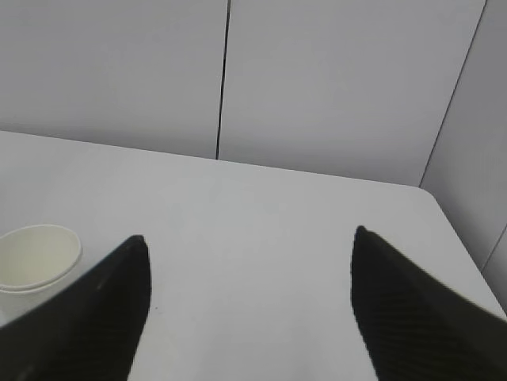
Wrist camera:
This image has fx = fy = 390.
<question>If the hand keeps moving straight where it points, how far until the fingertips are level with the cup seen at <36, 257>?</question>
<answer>19.1 cm</answer>
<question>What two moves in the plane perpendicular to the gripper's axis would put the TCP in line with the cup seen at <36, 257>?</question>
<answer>left by 18.7 cm and down by 13.5 cm</answer>
